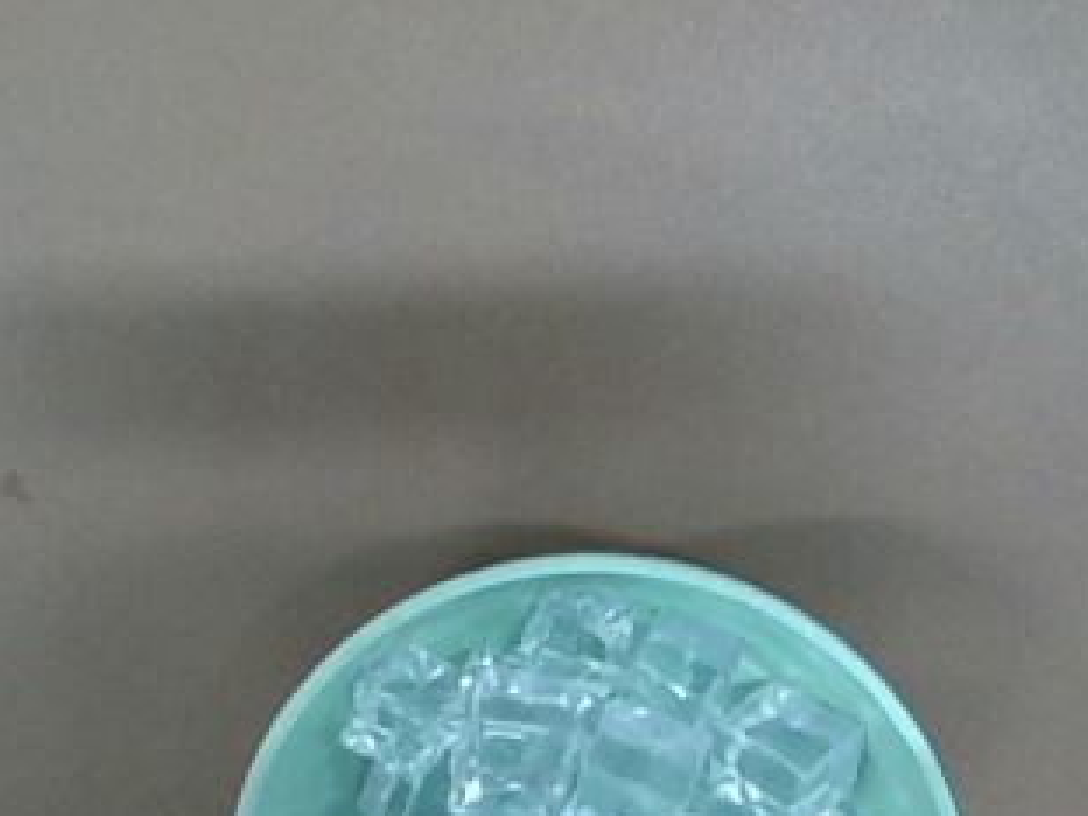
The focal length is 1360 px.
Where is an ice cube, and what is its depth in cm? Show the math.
Pixel: (683, 663)
Edges: (639, 646), (726, 684)
Size in pixels = sqrt((726 - 639)^2 + (684 - 646)^2) = 95 px
Actual size ≈ 1.9 cm
Depth = focal length * actual size / size in pixels = 1360 * 1.9 / 95 = 27.2 cm
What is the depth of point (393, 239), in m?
0.273
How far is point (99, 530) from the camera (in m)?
0.285
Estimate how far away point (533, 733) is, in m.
0.267
